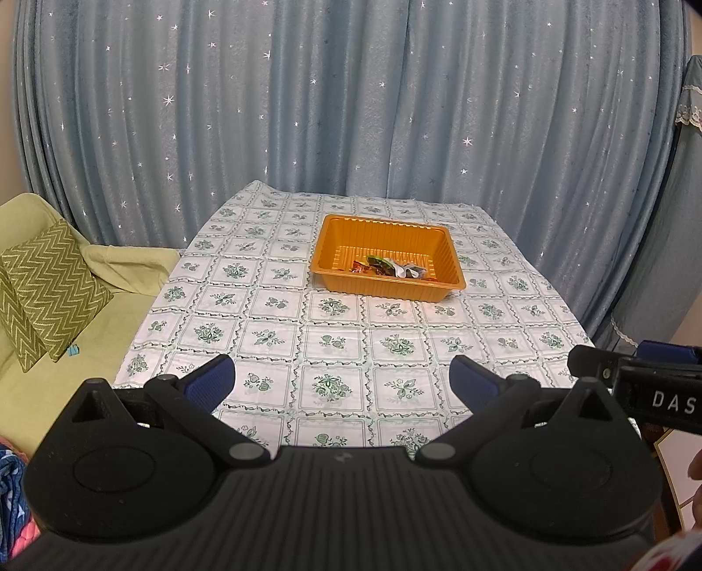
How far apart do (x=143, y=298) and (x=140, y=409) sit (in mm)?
1180

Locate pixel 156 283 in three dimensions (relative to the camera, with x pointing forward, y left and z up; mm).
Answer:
(1067, 680, -19)

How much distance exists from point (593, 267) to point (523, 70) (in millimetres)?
942

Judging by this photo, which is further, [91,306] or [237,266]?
[91,306]

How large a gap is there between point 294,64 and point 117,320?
101.1 centimetres

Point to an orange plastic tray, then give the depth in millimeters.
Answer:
(334, 240), 713 millimeters

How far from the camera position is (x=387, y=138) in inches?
36.77

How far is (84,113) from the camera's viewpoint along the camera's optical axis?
0.813m

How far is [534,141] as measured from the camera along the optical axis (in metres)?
0.959

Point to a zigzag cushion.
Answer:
(53, 286)

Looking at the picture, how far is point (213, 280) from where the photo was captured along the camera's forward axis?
0.608m

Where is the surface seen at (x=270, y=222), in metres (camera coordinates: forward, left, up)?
(0.816, 0.183, 0.140)

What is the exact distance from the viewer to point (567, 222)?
1142 millimetres

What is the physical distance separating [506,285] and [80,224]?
4.972 ft

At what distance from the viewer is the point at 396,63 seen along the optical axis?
79.0 cm

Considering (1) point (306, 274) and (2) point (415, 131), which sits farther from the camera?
(2) point (415, 131)

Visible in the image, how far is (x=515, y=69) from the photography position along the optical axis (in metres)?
0.815

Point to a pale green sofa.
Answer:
(44, 395)

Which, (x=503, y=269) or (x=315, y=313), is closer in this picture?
(x=315, y=313)

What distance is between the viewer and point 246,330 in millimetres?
507
